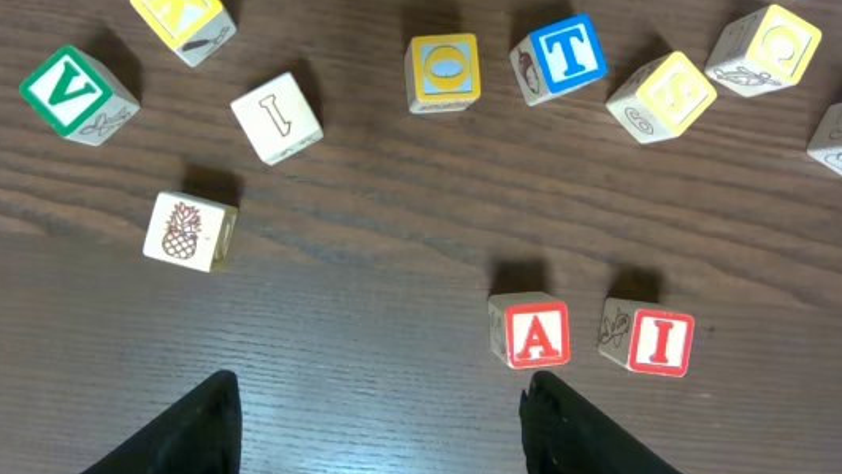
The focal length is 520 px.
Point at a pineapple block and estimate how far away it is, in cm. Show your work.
Pixel: (192, 221)
Edge pixels: (181, 265), (199, 198)
Size in the image = √((199 - 181)² + (265 - 198)²) = 69 px
Actual size ≈ 3.1 cm
Distance = focal length × actual size / size in the image = 520 × 3.1 / 69 = 23.4 cm
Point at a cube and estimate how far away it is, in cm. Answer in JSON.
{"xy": [665, 97], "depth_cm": 23.8}
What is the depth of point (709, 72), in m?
0.268
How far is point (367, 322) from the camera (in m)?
0.263
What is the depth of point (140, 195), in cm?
25.4
